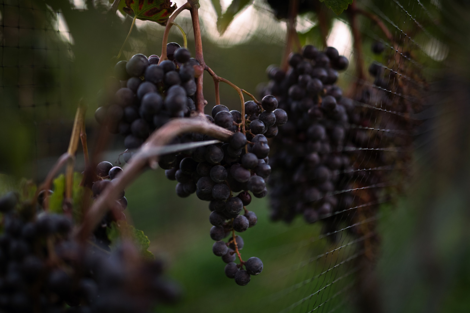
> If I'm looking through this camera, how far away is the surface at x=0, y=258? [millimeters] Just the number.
231
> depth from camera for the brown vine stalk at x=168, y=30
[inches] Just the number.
12.3
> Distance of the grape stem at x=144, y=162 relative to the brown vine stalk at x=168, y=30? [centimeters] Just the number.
15.4
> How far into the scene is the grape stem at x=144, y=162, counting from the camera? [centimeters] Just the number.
20.9
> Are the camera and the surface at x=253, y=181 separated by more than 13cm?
Yes.
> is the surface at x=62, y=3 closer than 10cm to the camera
No.
